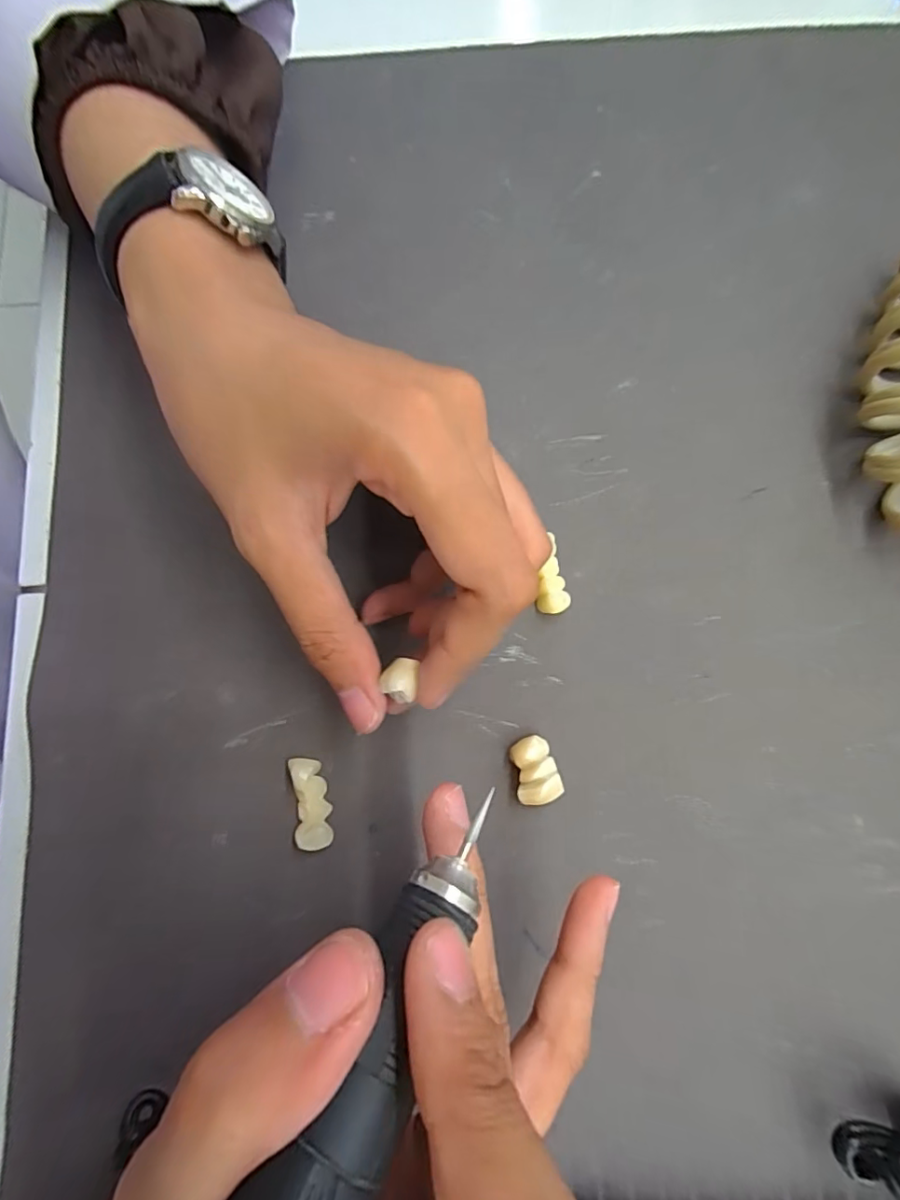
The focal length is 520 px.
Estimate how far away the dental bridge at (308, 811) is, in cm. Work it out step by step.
Opposite edges: (306, 758), (315, 852)
Physical size ≈ 3.0 cm
Size in the image = √((315 − 306)² + (852 − 758)²) = 94 px
Distance = focal length × physical size / size in the image = 520 × 3.0 / 94 = 16.6 cm
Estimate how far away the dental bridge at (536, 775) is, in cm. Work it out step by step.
Opposite edges: (521, 737), (546, 805)
Physical size ≈ 2.3 cm
Size in the image = √((546 − 521)² + (805 − 737)²) = 72 px
Distance = focal length × physical size / size in the image = 520 × 2.3 / 72 = 16.6 cm
